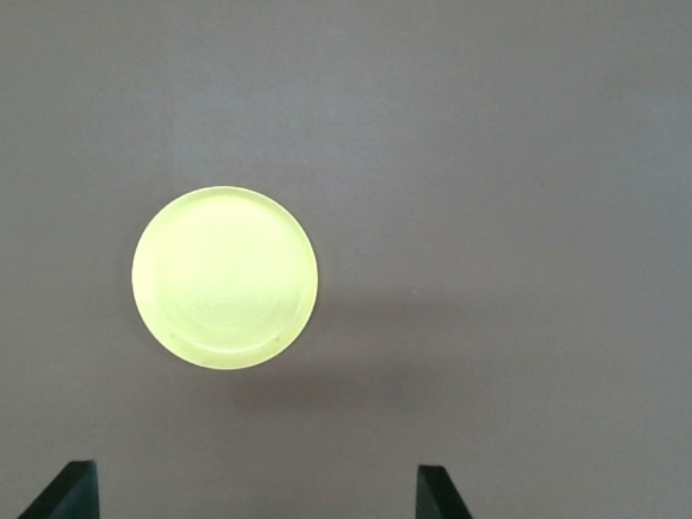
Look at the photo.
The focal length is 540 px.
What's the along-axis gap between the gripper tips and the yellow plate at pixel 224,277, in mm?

Estimated 400 millimetres.

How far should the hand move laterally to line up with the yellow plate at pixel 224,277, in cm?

Should be 6.0 centimetres left.

